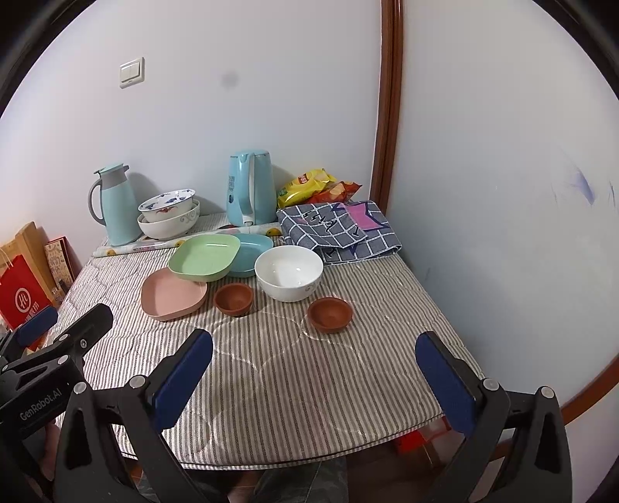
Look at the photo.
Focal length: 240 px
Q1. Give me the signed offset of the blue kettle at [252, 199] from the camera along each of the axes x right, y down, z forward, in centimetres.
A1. -16.0, -16.3, 57.8

